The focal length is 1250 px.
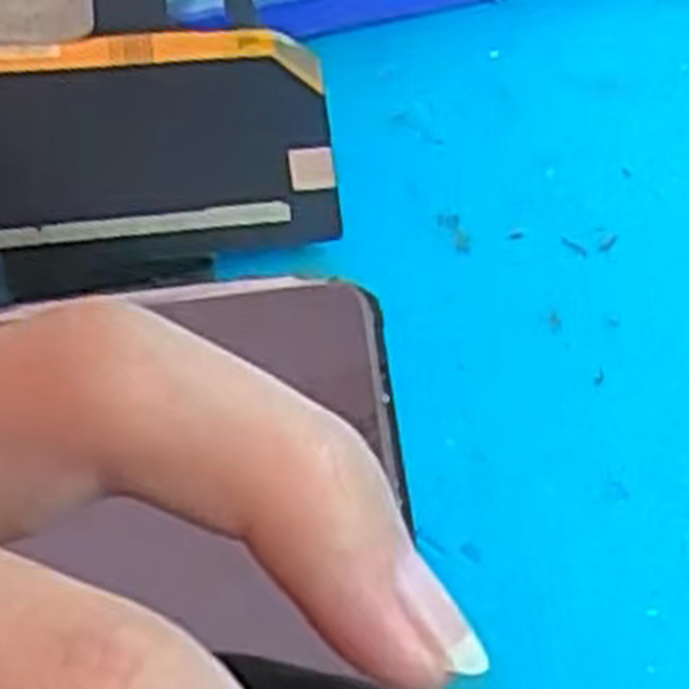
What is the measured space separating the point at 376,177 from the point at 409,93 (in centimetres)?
2.2

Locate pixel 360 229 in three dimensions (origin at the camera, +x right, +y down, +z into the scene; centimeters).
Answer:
(0.2, -1.7, 18.1)

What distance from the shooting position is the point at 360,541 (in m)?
0.112

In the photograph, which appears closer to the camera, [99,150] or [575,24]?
[99,150]

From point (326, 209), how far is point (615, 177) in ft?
0.146

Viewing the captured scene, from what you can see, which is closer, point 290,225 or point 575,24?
point 290,225

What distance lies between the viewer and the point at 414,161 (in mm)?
192

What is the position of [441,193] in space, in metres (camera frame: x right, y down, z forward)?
(0.015, -0.023, 0.188)

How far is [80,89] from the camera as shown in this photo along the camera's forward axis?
0.182 m

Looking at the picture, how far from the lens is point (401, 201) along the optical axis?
186 millimetres

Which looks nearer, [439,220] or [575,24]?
[439,220]

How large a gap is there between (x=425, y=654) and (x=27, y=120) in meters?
0.103

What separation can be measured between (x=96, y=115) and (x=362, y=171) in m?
0.040

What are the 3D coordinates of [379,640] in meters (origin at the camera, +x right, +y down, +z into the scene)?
(0.003, 0.026, 0.115)

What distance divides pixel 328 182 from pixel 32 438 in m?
0.078

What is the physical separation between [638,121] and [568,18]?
0.105 feet

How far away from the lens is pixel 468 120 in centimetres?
19.9

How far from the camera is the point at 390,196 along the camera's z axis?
0.186 meters

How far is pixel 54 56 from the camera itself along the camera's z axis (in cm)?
18.2

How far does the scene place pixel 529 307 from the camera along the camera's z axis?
0.172 meters

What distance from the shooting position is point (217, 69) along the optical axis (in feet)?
0.607
